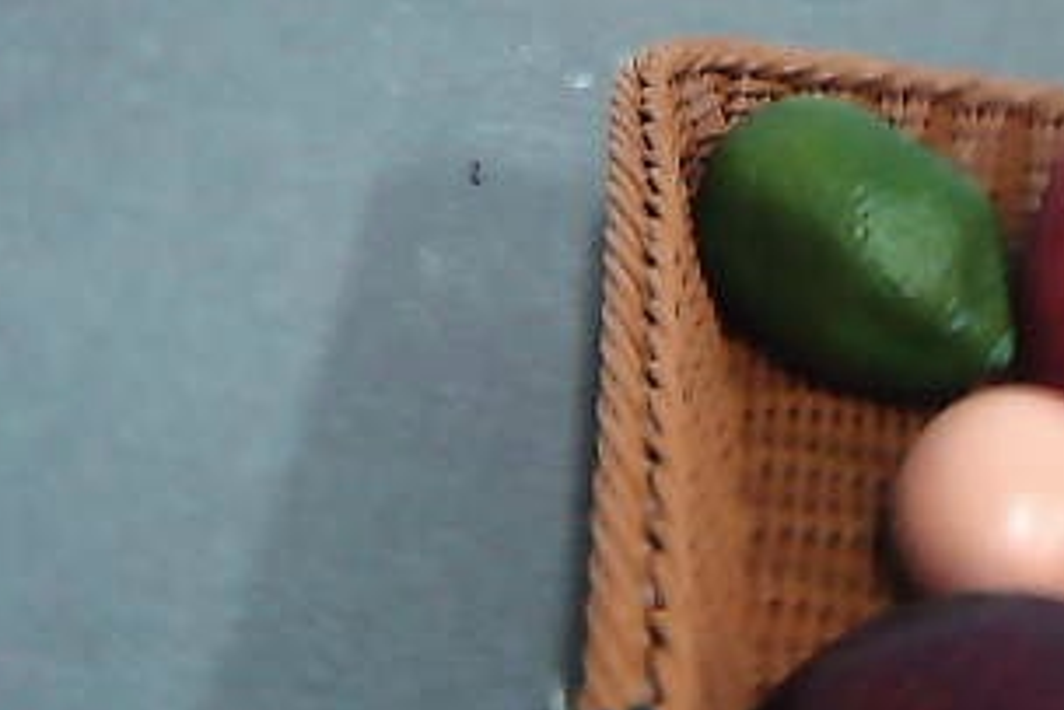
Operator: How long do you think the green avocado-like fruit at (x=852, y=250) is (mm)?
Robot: About 82 millimetres
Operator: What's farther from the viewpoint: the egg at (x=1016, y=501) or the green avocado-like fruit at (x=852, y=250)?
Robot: The green avocado-like fruit
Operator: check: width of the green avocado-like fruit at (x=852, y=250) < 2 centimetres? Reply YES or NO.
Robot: NO
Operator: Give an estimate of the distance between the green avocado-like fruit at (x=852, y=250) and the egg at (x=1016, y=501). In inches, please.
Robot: About 3.2 inches
